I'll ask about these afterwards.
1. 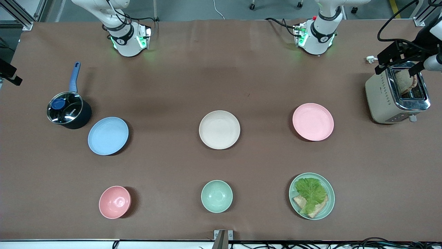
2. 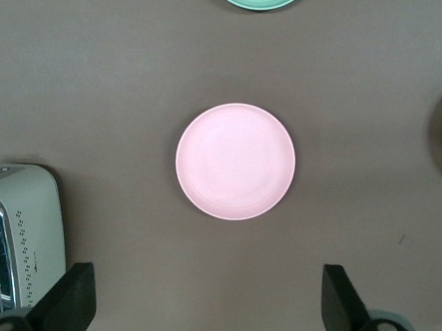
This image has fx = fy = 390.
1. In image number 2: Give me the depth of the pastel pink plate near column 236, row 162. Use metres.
The depth is 0.665 meters.
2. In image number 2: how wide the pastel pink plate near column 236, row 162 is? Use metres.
It measures about 0.201 meters.
